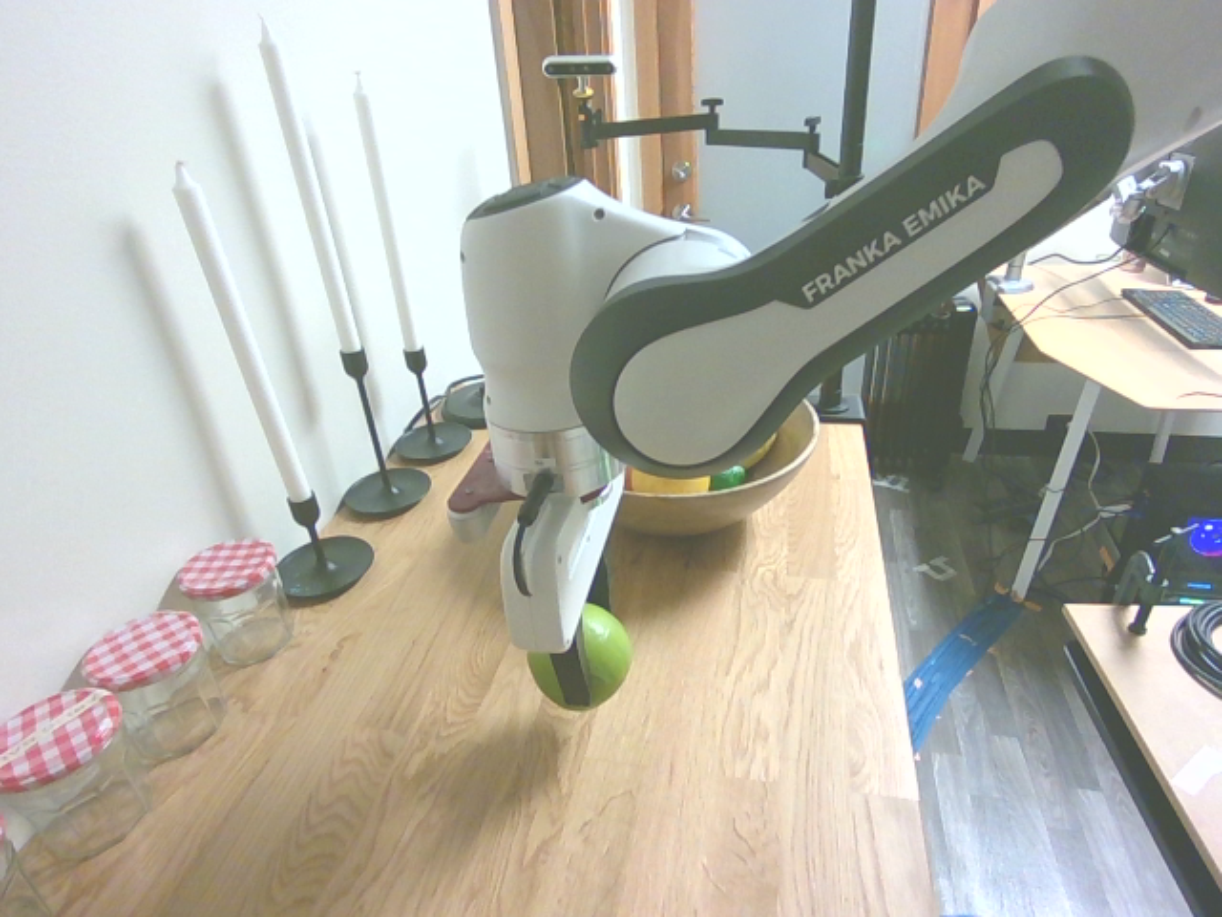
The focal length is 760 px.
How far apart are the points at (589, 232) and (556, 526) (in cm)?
16.5
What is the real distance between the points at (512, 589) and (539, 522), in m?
0.041
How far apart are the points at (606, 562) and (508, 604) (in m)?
0.153
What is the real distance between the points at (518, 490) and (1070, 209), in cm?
31.8
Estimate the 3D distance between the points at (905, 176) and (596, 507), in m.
0.292
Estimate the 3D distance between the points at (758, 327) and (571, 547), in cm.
20.3
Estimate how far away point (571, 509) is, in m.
0.461
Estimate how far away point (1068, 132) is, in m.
0.294
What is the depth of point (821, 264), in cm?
31.2
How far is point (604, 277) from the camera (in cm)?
41.9
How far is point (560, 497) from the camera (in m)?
0.468
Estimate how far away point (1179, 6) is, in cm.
30.0
